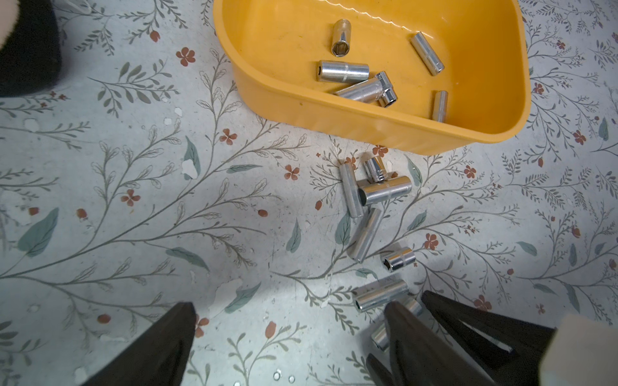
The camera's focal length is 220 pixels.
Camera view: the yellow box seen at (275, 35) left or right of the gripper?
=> I'd say left.
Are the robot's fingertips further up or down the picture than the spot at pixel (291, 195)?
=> In the picture, the robot's fingertips appear further down.
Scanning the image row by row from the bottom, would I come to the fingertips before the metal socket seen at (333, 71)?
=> Yes.
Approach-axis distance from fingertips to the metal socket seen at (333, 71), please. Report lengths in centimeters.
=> 16.5 centimeters or so.
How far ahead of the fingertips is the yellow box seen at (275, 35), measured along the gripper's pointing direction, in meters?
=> Something like 0.188 meters.
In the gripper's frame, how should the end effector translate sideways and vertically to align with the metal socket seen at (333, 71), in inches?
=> Go 1.4 inches right and 3.5 inches up.
